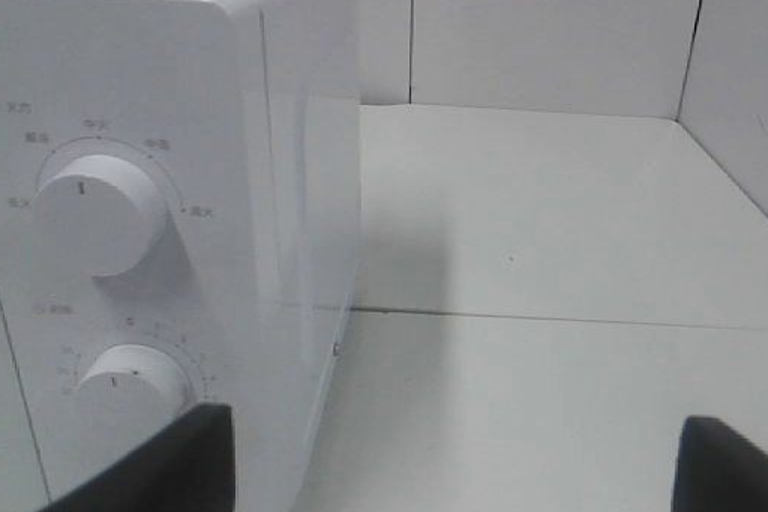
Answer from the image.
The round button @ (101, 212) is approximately 4 cm in width.
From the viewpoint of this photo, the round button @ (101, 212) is 24 cm away.
